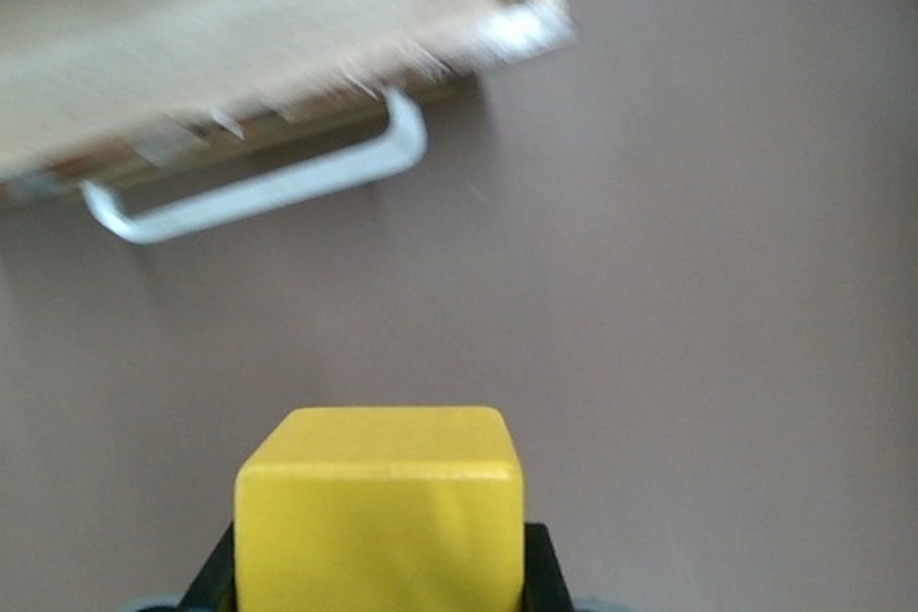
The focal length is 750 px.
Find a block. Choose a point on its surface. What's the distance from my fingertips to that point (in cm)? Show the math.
Where the fingertips would meet: at (394, 562), depth ≈ 16.4 cm
Block: at (376, 514), depth ≈ 12.9 cm
Forward = object depth − fingertip depth = 12.9 − 16.4 = -3.5 cm
Right of the fingertips ≈ -0.1 cm
Down from the fingertips ≈ -2.1 cm
Straight-line distance = √(forward² + right² + down²) = √((-3.5)² + (-0.1)² + (-2.1)²) = 4.1 cm
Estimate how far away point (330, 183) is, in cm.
37.4
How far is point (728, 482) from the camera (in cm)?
56.5
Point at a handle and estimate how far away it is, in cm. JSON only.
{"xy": [397, 149], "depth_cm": 37.1}
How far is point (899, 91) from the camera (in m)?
0.538
